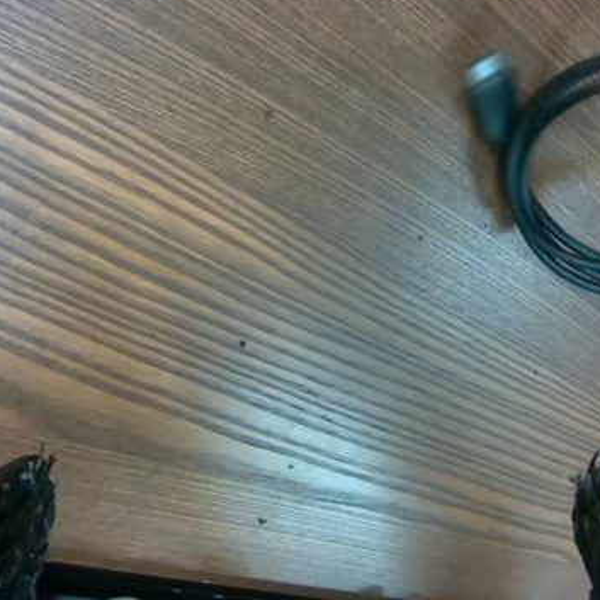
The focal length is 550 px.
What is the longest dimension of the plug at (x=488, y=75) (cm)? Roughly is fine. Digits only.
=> 4
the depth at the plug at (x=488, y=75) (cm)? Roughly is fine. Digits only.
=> 24
